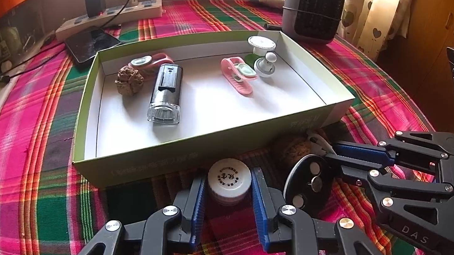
Query: Ignore everything else; how wide is the flashlight at (166, 91)?
Result: 2.4 cm
Query: please estimate depth for the grey heater at (314, 7)
Result: 26.6 cm
Query: Which is nearer to the camera, would you say: the small white-capped bottle at (230, 194) or the phone at (92, 42)?
Result: the small white-capped bottle
